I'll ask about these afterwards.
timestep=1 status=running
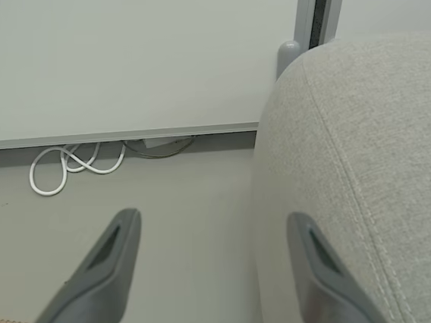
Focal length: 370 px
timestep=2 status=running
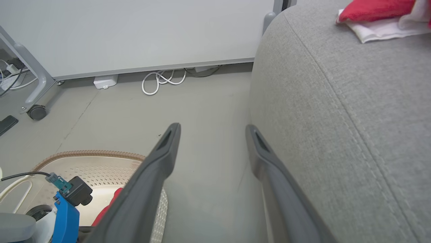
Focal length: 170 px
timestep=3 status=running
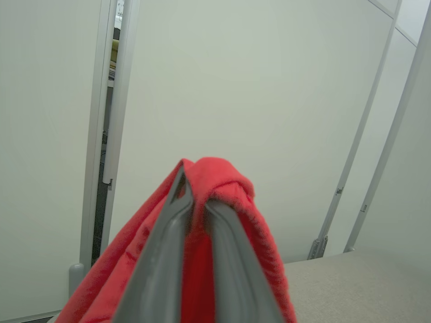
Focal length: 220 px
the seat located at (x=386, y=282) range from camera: 25.1 inches
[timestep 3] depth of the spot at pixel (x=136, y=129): 21.4 inches
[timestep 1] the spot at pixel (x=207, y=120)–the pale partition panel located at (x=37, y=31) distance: 12.9 inches
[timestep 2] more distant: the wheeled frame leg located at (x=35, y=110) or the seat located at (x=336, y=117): the wheeled frame leg
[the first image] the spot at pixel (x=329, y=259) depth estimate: 3.4 inches
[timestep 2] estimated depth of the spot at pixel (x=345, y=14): 6.8 inches
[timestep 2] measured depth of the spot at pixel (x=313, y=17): 9.0 inches
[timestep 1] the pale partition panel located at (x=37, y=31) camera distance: 24.5 inches
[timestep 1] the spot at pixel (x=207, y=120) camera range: 29.6 inches
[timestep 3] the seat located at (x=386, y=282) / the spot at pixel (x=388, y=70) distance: 30.6 inches
